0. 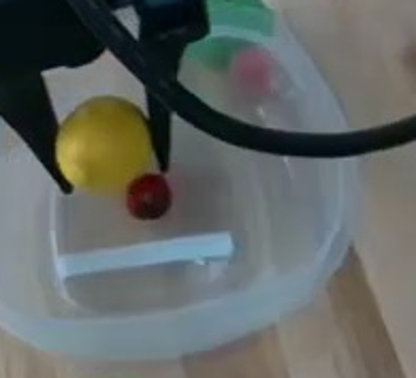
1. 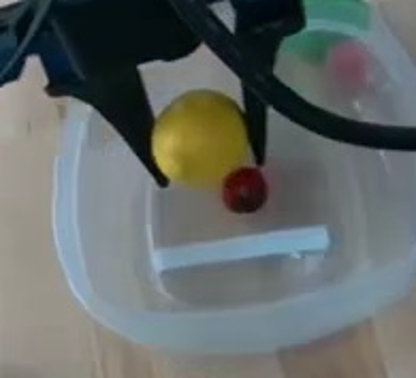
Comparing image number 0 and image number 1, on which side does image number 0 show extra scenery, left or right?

right

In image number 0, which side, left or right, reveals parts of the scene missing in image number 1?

right

